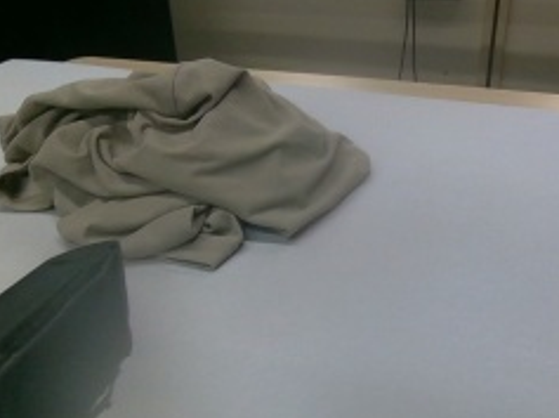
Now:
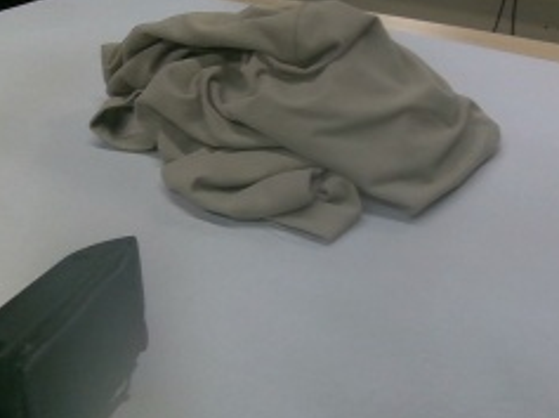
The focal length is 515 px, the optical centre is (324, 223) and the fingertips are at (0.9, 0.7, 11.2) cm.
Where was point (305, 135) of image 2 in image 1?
[187, 177]
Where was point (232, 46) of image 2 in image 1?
[117, 106]
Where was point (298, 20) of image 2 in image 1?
[175, 78]
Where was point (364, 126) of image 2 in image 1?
[239, 163]
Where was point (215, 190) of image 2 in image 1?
[108, 235]
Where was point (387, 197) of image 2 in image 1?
[265, 223]
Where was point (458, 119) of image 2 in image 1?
[327, 150]
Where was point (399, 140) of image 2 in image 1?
[273, 173]
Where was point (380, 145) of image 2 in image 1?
[255, 178]
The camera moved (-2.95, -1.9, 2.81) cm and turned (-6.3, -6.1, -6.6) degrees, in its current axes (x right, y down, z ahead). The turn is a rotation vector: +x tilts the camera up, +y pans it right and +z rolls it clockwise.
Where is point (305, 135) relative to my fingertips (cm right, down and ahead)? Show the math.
Match in image 1: (187, 177)
Lens distortion: small
Corrected for the turn = (187, 177) rotated by (6.3, 6.1, 6.6) degrees = (252, 108)
Parallax in x = 252 - 305 = -53 px
Pixels from centre = 252 - 324 = -72 px
Depth = (focal length · move right - pixels from centre · move ahead) / parallax = (515 · (-2.95) - (-72) · 2.81) / (-53) = (-1519.25 - (-202.32)) / (-53) = -1316.93 / (-53) = 24.8 cm
Right of the camera = (x - centre x) · depth / focal length = (305 - 324) · 24.8 / 515 = -0.9 cm
Down from the camera = (y - centre y) · depth / focal length = (135 - 223) · 24.8 / 515 = -4.2 cm
From the fingertips = (right, down, depth) - fingertips = (-0.9, -4.2, 24.8) - (0.9, 0.7, 11.2) = (-1.8, -4.9, 13.6) cm
Between the fingers? no
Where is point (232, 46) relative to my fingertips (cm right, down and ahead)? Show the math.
Match in image 1: (117, 106)
Lens distortion: small
Corrected for the turn = (117, 106) rotated by (6.3, 6.1, 6.6) degrees = (190, 30)
Parallax in x = 190 - 232 = -42 px
Pixels from centre = 190 - 324 = -134 px
Depth = (focal length · move right - pixels from centre · move ahead) / parallax = (515 · (-2.95) - (-134) · 2.81) / (-42) = (-1519.25 - (-376.54)) / (-42) = -1142.71 / (-42) = 27.2 cm
Right of the camera = (x - centre x) · depth / focal length = (232 - 324) · 27.2 / 515 = -4.9 cm
Down from the camera = (y - centre y) · depth / focal length = (46 - 223) · 27.2 / 515 = -9.3 cm
From the fingertips = (right, down, depth) - fingertips = (-4.9, -9.3, 27.2) - (0.9, 0.7, 11.2) = (-5.8, -10.0, 16.0) cm
Between the fingers? no
